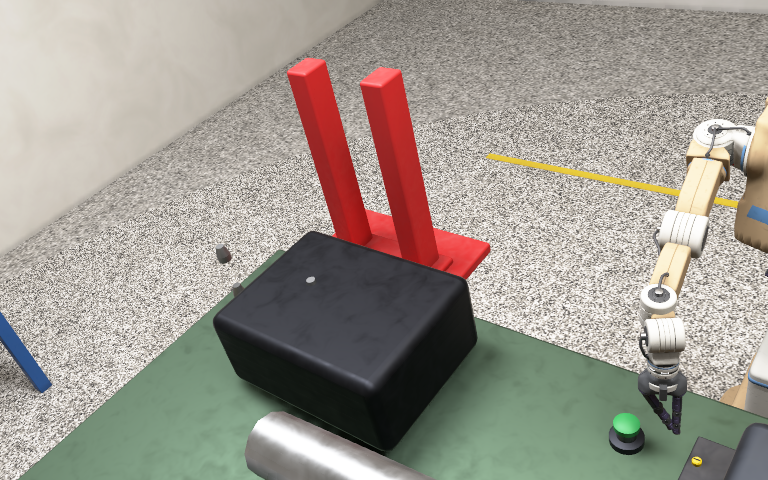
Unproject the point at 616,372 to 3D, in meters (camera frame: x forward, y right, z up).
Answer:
(1.780, 0.565, -0.322)

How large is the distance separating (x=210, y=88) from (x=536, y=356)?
4.19 meters

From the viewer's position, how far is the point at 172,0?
16.434ft

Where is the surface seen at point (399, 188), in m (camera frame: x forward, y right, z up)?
(2.147, 0.045, 0.151)

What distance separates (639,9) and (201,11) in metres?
3.21

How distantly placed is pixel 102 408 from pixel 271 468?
47.19 inches

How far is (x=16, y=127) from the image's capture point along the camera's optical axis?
438.0 centimetres

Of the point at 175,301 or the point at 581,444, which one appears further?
the point at 175,301

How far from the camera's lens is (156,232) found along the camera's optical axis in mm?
4355

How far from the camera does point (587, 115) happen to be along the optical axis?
173.64 inches

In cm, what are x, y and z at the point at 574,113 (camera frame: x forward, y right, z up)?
(445.9, 116.0, 77.0)

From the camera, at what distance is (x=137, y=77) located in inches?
194.41

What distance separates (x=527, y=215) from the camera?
375.7 cm

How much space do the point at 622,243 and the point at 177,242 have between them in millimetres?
2439

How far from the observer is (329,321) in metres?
1.77

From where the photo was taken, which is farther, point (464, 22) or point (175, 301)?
point (464, 22)

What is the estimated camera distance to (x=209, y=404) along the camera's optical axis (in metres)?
1.97

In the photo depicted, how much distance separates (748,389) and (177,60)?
4.34 metres

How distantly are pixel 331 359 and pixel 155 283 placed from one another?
2.53 meters

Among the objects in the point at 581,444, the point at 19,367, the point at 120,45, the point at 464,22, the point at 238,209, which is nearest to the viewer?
the point at 581,444

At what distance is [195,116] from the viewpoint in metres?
5.39

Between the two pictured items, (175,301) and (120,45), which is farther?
(120,45)

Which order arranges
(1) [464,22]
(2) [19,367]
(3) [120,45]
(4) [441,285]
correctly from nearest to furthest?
1. (4) [441,285]
2. (2) [19,367]
3. (3) [120,45]
4. (1) [464,22]
